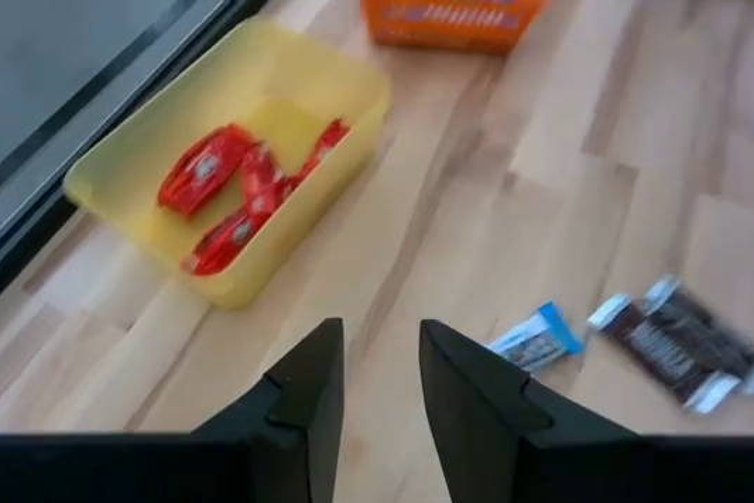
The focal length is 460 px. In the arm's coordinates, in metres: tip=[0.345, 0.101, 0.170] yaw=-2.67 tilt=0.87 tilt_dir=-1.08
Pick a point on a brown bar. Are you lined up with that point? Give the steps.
Brown bar: at (699, 383)
Spot straight below the gripper: (367, 445)
Error right in the image ≈ 0.193 m
Error up in the image ≈ 0.031 m
Image right, in the arm's axes = (cos(yaw), sin(yaw)) = (cos(-2.67), sin(-2.67)) = (-0.891, -0.454)
Image up, in the arm's axes = (-sin(yaw), cos(yaw)) = (0.454, -0.891)
Move = error right * image right + error up * image up = 0.193 * (-0.891, -0.454) + 0.031 * (0.454, -0.891) = (-0.158, -0.115) m
New position = tip + move = (0.345, 0.101) + (-0.158, -0.115) = (0.187, -0.014) m
Length of the move = sqrt((-0.158)^2 + (-0.115)^2) = 0.195 m
Lined up (within 0.02 m)? 0.195 >= 0.02, so no
